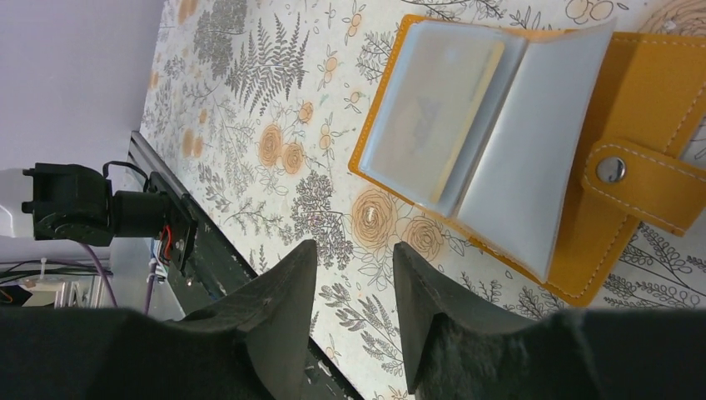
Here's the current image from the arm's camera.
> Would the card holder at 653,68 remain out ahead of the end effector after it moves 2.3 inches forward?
No
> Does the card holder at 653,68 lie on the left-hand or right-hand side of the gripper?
Right.
